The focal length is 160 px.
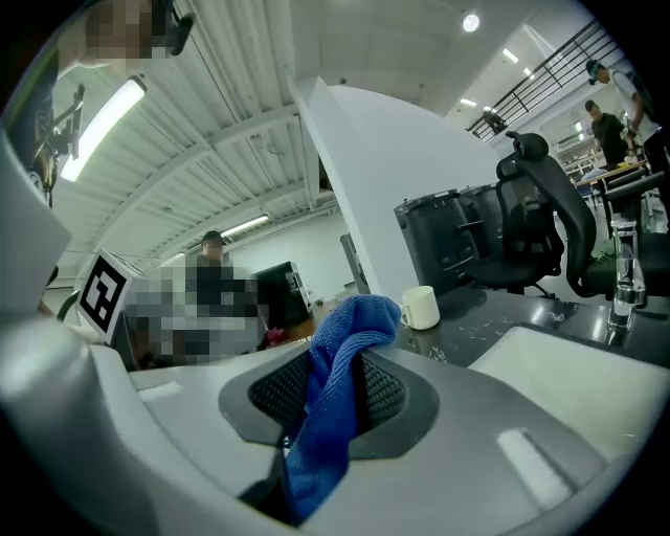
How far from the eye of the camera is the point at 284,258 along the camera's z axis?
419.0cm

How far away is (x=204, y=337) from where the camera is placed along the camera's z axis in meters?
0.113

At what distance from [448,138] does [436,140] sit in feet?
1.428

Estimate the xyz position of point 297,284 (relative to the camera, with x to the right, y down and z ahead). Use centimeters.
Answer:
(-28.5, 14.8, 119.4)

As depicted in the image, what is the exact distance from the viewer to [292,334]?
1001mm

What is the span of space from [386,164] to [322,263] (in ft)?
10.109

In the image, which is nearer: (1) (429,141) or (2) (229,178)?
(1) (429,141)

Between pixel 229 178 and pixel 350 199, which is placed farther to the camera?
pixel 229 178

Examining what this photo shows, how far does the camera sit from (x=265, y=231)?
395.7 centimetres

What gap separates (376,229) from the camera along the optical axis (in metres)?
0.835

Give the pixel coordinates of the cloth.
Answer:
(351, 326)

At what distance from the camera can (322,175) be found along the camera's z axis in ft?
9.437

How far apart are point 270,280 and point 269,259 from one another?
128.65 inches

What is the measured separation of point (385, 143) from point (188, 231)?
414.5cm

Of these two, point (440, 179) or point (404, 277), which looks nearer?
point (404, 277)

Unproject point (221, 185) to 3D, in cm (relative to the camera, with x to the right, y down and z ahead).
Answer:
(-189.4, -132.6, 214.5)

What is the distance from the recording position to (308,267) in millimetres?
4251

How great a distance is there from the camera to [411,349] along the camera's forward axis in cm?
31.4
